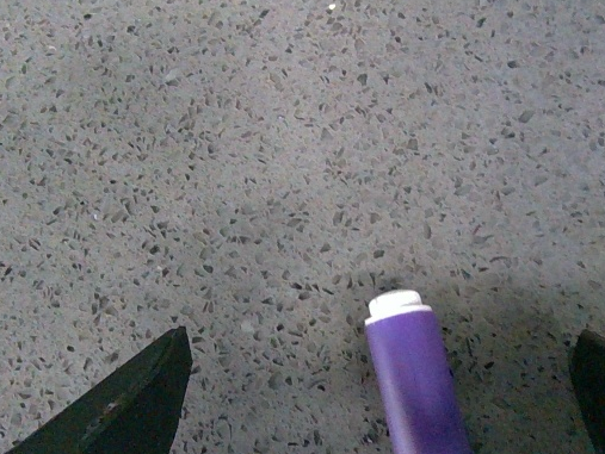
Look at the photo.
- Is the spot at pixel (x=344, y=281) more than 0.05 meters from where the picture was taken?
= yes
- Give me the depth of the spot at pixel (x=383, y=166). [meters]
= 0.123
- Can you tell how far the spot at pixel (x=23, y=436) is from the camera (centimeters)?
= 11.7
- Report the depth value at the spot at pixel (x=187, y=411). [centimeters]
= 11.1
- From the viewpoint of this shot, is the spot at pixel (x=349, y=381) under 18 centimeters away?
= yes
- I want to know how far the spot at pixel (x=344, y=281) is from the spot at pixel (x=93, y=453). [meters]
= 0.065
